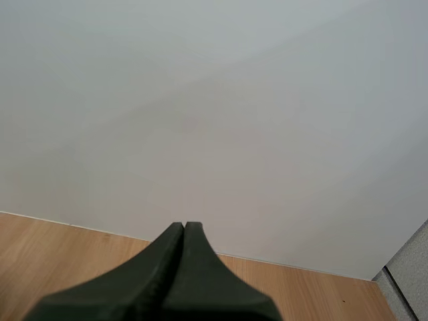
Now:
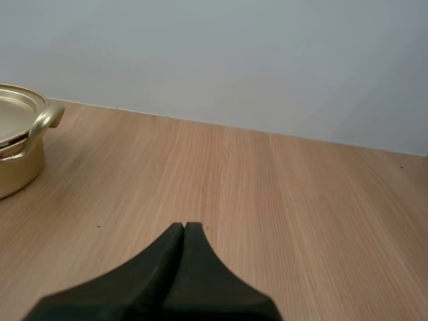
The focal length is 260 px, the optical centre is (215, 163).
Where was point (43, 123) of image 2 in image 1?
out of view
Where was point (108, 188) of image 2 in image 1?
out of view
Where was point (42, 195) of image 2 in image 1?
out of view
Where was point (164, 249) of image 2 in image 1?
on the gripper
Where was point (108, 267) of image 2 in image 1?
out of view
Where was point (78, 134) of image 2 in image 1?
[20, 272]
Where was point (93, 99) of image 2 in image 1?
[46, 216]
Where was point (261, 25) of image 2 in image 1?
[210, 175]
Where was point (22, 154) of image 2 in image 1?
out of view
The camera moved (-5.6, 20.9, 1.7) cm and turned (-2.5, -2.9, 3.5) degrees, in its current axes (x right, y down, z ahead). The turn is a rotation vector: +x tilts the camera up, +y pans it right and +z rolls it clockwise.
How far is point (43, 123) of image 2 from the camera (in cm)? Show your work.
Match in image 1: out of view, so can't triangulate
Depth ≈ 24.7 cm
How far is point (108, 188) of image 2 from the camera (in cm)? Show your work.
Match in image 1: out of view, so can't triangulate
Depth ≈ 30.9 cm
